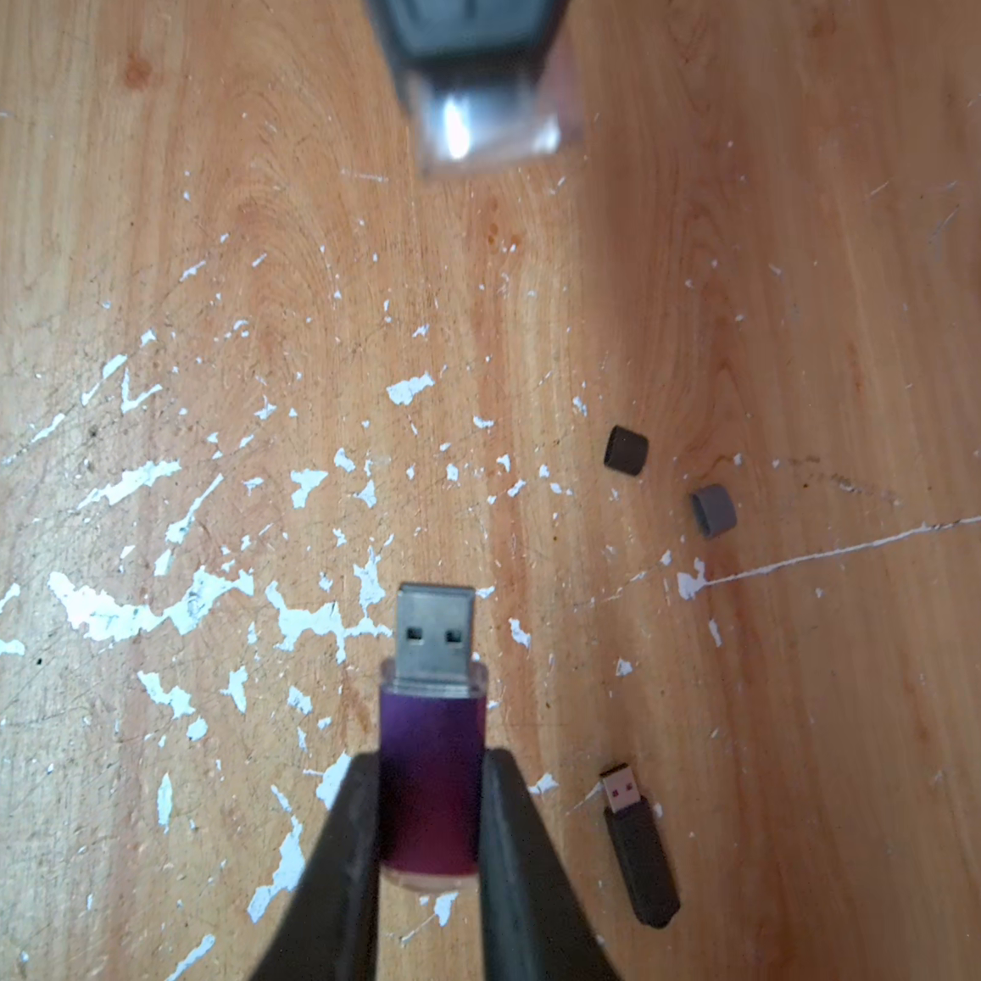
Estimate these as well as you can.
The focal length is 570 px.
I'm about to grab the purple USB drive. How wide is it, in millimeters?
17 millimeters

Of the purple USB drive and the small dark usb drive cover at pixel (632, 823), which is a longer way from the camera?
the small dark usb drive cover

